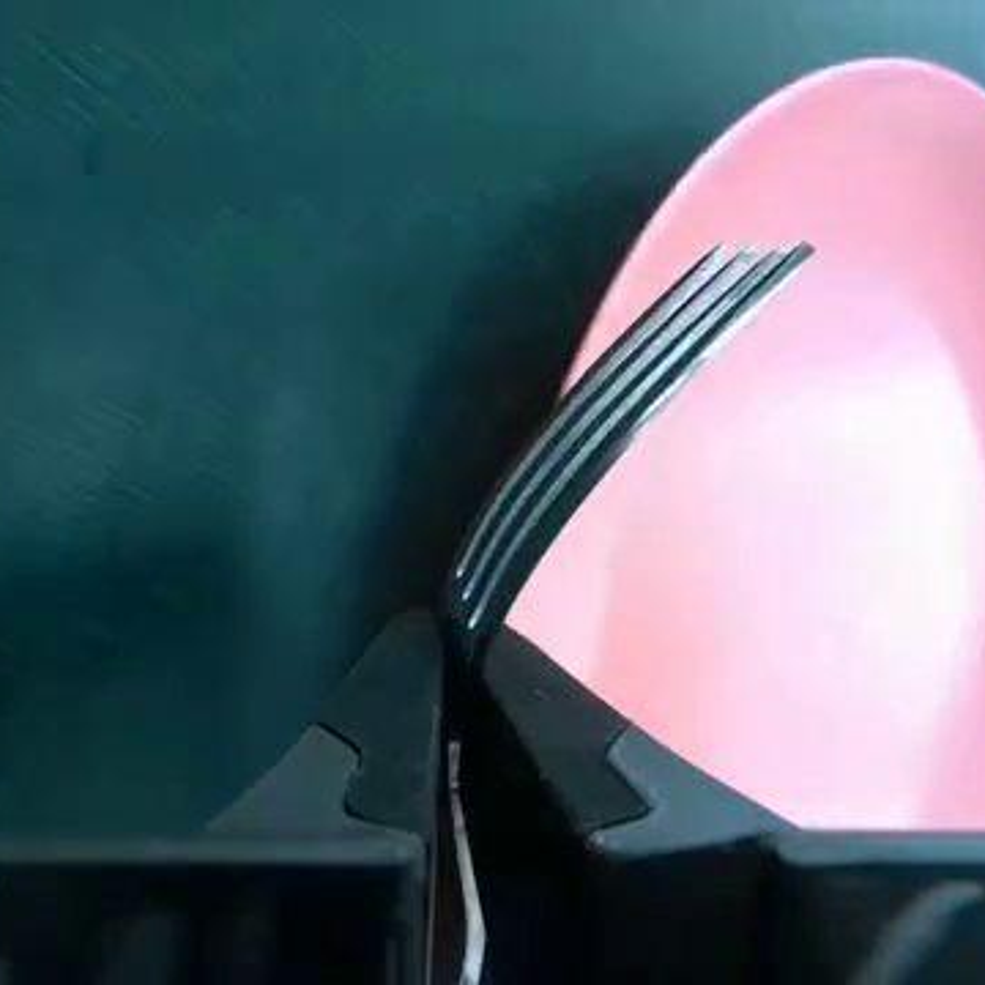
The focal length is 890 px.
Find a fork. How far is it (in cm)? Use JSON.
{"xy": [712, 299], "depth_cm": 11.0}
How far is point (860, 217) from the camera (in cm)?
19.0
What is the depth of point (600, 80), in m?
0.164
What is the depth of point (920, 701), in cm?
23.4
